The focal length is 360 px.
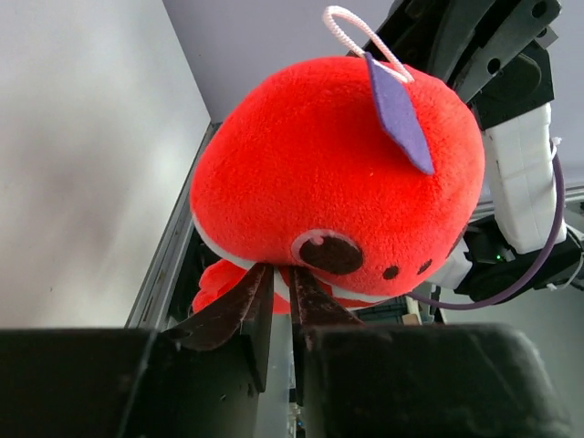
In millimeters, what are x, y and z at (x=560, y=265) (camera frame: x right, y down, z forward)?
(296, 45, 392)

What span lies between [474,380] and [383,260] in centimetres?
9.2

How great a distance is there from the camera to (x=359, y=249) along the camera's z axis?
119 millimetres

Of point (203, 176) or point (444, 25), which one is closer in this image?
point (203, 176)

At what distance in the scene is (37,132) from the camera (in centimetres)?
23.9

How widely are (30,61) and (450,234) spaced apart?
0.939ft

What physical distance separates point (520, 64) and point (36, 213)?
0.358 metres

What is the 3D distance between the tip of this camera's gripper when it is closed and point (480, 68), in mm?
147

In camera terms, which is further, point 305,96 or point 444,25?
point 444,25

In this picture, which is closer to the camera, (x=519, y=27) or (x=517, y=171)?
(x=519, y=27)

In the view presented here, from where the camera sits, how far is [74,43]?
287mm

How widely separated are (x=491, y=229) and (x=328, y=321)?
438mm

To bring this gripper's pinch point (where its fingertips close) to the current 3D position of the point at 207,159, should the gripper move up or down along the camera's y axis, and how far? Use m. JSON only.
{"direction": "up", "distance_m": 0.039}

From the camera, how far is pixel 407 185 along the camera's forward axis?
0.373 feet

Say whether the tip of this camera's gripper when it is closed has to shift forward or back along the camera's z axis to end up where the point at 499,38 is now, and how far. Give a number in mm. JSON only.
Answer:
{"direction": "forward", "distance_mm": 34}

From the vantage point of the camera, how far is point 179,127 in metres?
0.461

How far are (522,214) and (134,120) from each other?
1.354ft

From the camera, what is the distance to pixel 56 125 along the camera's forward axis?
0.839 ft

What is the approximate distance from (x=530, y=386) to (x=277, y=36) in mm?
616

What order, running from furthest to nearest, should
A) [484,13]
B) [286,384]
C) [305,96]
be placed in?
[286,384]
[484,13]
[305,96]

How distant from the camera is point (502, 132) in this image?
0.315m

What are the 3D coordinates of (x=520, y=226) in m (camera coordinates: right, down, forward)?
(0.244, 0.003, 0.381)

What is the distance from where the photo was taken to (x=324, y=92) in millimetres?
114

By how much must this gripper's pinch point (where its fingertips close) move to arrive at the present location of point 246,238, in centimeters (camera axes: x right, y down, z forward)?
(-1.1, -1.1, -2.3)

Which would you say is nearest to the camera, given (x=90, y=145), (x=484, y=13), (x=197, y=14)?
(x=484, y=13)

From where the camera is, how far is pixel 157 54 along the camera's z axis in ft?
1.404

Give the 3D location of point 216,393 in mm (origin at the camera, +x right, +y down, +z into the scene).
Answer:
(-14, 31, 65)
